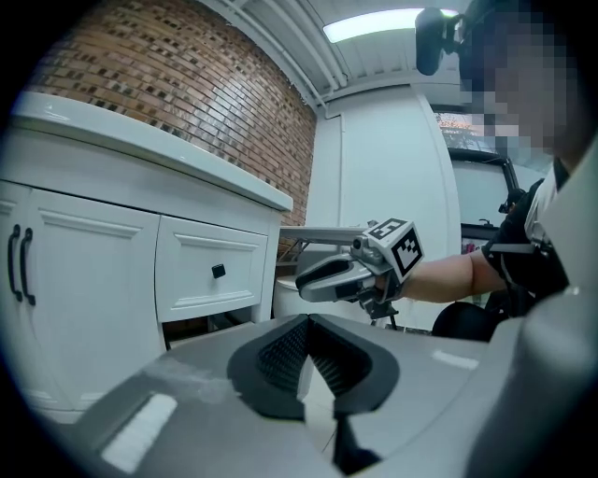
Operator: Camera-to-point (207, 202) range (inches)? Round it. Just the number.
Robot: 11
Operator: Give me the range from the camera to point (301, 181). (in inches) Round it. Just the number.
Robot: 52
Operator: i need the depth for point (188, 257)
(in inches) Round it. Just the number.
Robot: 10
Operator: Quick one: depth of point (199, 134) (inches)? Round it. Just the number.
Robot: 21
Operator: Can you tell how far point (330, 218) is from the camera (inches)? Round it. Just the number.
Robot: 51
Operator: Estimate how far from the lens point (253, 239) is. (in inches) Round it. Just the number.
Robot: 15
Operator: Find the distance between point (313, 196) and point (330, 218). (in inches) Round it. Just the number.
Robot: 12
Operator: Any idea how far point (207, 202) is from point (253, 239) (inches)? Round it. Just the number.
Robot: 6
